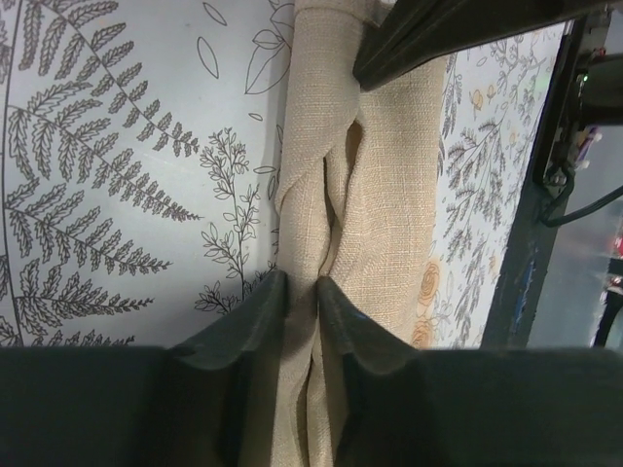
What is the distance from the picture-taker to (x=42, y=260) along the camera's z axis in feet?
0.325

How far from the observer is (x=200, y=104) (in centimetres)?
12.0

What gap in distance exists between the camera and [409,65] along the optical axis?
12.5 cm

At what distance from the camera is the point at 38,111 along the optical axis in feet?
0.305

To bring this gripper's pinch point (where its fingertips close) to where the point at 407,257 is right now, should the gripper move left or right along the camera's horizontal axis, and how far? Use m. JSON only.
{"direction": "right", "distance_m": 0.045}

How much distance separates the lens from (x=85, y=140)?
0.101 metres

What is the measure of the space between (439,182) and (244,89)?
14.0cm

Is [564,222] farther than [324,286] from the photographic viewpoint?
Yes

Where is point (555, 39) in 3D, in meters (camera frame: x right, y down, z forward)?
(0.205, -0.161, 0.308)

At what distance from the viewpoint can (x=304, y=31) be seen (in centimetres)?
13.0

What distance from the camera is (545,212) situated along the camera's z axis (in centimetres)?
36.1

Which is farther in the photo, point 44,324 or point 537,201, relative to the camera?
point 537,201

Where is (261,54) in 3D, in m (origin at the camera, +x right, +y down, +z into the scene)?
(-0.015, -0.063, 0.132)

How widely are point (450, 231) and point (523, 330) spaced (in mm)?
220

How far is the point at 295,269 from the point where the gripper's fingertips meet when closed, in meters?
0.012

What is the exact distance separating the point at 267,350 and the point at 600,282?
0.771 m

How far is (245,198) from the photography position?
13.8cm

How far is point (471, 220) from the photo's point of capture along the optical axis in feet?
0.865

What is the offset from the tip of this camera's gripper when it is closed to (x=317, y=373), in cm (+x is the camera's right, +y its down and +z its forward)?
(0.7, 3.7, 0.5)

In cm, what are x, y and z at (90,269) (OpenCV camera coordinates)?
(-6.0, 0.9, 10.7)

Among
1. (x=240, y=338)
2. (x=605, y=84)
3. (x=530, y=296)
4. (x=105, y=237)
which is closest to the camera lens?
(x=240, y=338)

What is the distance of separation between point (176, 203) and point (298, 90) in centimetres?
5.7

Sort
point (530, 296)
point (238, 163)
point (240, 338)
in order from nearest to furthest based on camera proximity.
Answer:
point (240, 338), point (238, 163), point (530, 296)

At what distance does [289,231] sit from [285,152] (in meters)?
0.028

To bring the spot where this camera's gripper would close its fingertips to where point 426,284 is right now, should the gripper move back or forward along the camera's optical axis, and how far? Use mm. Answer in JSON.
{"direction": "forward", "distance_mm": 87}

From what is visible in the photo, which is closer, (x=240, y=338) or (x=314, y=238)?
(x=240, y=338)

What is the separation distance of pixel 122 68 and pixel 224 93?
0.032 m
